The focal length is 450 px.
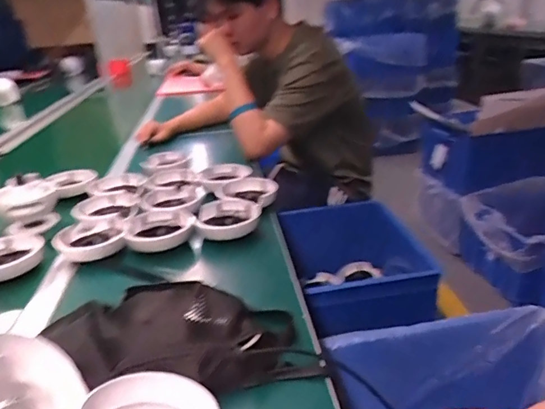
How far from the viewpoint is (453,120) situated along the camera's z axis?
2.213m

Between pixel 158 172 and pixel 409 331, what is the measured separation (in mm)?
651

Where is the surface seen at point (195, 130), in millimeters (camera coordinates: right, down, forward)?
(-261, -250, 1522)

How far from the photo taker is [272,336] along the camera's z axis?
20.35 inches

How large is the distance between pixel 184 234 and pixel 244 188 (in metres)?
0.254

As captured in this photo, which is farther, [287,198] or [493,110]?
[493,110]

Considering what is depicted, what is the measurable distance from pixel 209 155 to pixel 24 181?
740mm

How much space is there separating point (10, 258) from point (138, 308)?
366 millimetres

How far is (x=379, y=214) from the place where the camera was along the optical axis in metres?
1.278

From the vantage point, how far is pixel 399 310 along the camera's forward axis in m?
0.963

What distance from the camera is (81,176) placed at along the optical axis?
109.1 centimetres

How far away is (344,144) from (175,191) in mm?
599

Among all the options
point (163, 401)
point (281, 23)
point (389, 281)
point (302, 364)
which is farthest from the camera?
point (281, 23)

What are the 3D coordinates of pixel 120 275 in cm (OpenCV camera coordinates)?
(-24.1, 11.2, 71.4)

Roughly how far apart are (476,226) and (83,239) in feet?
5.606

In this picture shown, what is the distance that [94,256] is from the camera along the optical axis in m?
0.736

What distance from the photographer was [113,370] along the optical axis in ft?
1.520

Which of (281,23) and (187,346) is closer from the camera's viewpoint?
(187,346)

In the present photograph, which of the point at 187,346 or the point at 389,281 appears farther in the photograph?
the point at 389,281

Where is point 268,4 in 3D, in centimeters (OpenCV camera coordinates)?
(-1.1, -53.5, 119.9)

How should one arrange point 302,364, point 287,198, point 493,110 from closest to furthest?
point 302,364 < point 287,198 < point 493,110

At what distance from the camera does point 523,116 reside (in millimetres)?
2379

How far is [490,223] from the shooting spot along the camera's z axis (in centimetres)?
196.2
